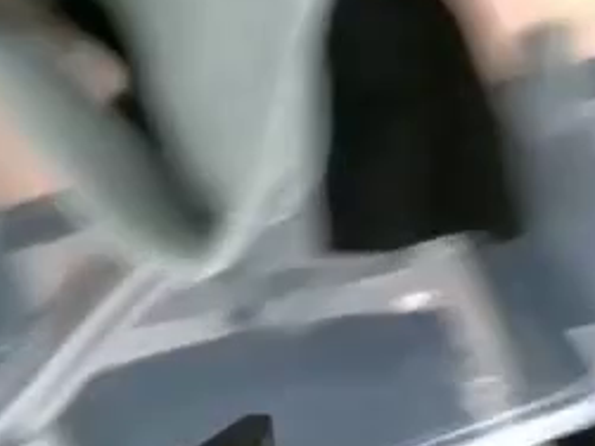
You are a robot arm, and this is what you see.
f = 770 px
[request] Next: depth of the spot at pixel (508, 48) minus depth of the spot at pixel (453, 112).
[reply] Seen from the camera, the spot at pixel (508, 48) lies further off than the spot at pixel (453, 112) by about 7.7 centimetres.
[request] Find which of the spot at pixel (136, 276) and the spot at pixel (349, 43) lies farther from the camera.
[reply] Of the two, the spot at pixel (136, 276) and the spot at pixel (349, 43), the farther is the spot at pixel (136, 276).
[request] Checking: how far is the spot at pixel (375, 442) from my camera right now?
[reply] Along the camera's viewing axis, the spot at pixel (375, 442) is 22.5 centimetres out.
